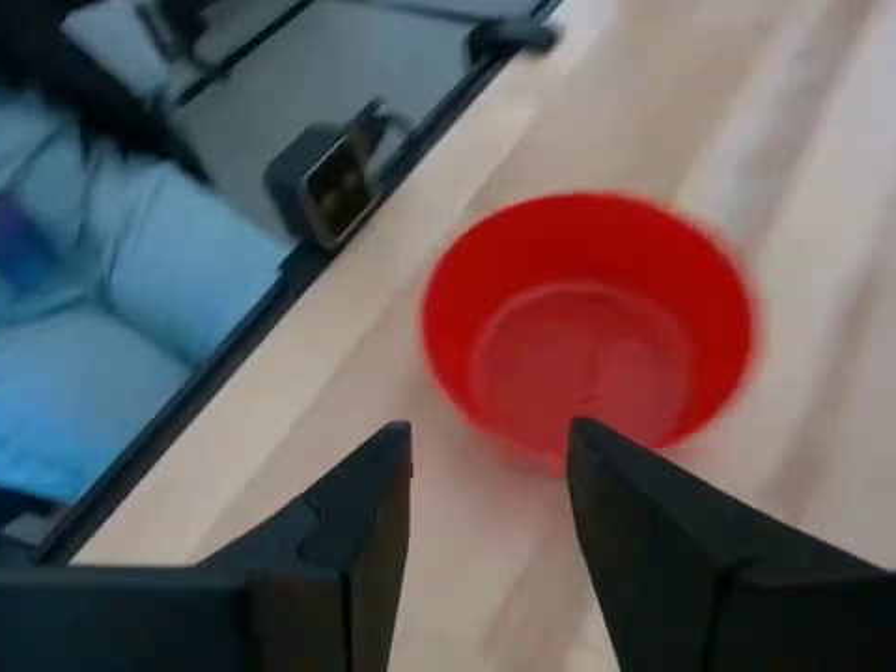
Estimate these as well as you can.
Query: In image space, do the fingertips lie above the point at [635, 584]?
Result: yes
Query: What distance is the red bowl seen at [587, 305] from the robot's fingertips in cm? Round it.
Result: 17
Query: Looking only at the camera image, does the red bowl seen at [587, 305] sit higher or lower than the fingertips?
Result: higher
